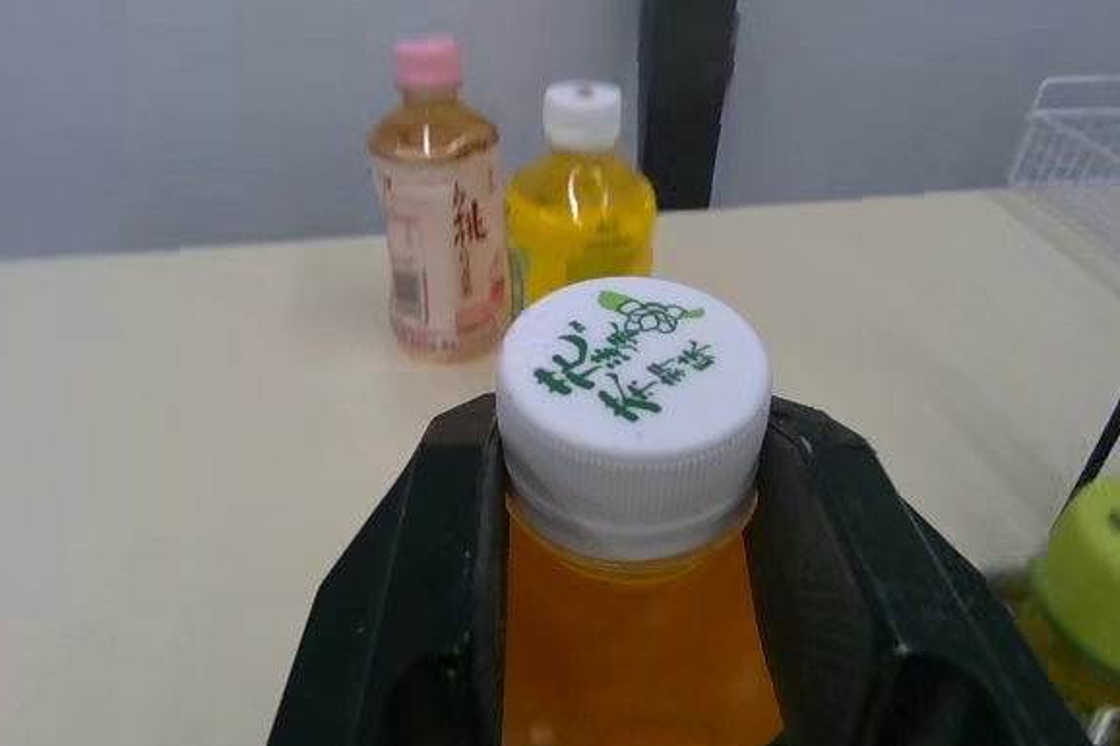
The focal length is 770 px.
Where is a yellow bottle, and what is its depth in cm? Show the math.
Location: (580, 206)
Endpoints: (507, 199), (652, 190)
Size in the image = √((652 - 507)² + (199 - 190)²) = 145 px
Real size ≈ 5.7 cm
Distance = focal length · real size / size in the image = 770 · 5.7 / 145 = 30.3 cm
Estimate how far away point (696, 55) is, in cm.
62.6
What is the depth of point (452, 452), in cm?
8.0
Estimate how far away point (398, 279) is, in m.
0.375
